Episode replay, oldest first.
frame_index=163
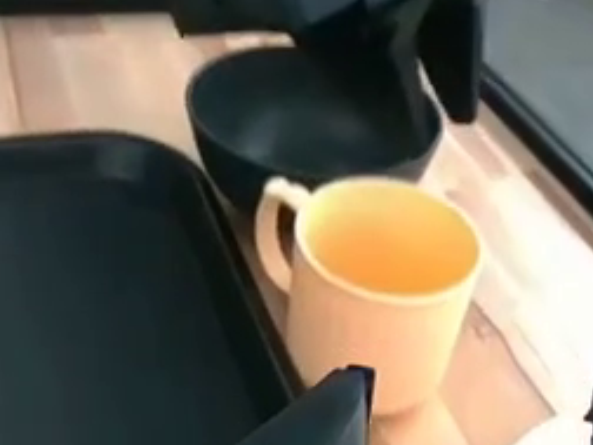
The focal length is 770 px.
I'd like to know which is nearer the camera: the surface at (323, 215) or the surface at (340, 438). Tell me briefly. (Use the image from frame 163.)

The surface at (340, 438), it seems.

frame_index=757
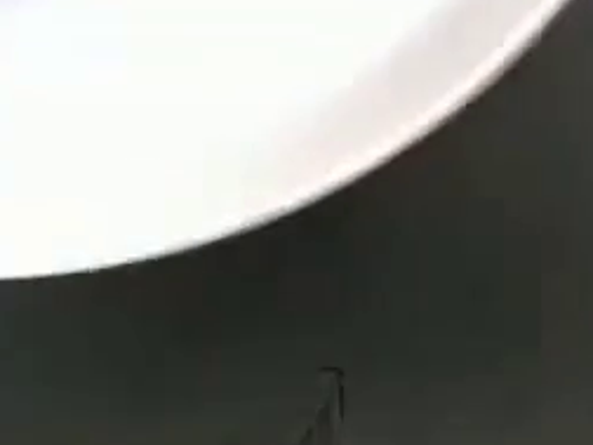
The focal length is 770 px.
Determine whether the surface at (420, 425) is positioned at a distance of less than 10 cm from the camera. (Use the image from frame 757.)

no

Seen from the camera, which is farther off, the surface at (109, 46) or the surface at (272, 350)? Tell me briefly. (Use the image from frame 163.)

The surface at (109, 46) is deeper.

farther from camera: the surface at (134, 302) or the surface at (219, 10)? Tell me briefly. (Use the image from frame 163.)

The surface at (134, 302) sits farther back.

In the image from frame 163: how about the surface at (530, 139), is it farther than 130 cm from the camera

no

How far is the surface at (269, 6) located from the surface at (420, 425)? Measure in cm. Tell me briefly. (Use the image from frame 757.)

Straight line: 9.4 cm.

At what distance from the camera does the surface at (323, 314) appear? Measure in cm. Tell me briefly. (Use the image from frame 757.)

16.8 cm.

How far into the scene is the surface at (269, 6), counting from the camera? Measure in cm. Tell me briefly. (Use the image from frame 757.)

Its depth is about 15.7 cm.

